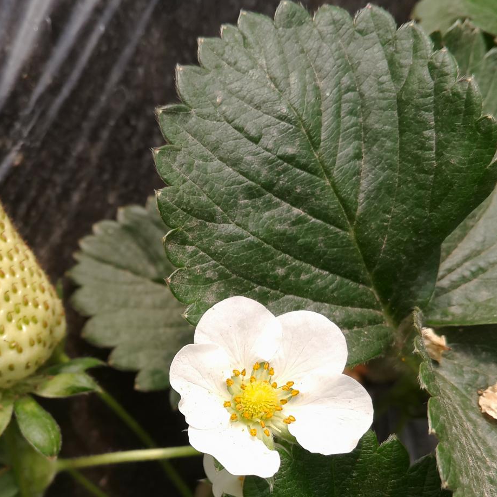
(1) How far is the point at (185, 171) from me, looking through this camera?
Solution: 6.4 inches
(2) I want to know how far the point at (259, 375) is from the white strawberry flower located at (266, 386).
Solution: 0.1 inches
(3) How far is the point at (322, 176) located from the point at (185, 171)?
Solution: 0.9 inches
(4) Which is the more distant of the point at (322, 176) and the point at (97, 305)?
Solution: The point at (97, 305)
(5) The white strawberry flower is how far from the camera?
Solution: 6.2 inches
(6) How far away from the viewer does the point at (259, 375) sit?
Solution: 6.3 inches
